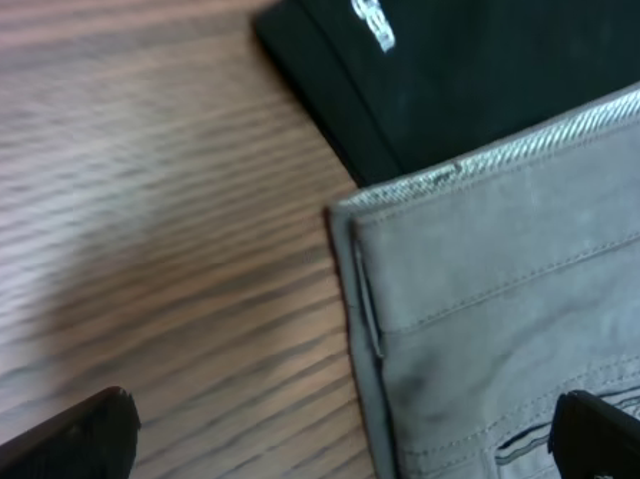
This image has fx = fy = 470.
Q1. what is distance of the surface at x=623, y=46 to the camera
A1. around 165 millimetres

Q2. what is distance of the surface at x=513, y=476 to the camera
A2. around 164 millimetres

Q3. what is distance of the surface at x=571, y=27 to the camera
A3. around 160 millimetres

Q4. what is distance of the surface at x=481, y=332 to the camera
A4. around 151 millimetres

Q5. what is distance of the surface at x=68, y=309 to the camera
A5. around 143 millimetres

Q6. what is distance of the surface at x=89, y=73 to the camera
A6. around 145 millimetres

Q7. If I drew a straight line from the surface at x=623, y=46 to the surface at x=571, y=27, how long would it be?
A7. around 24 millimetres

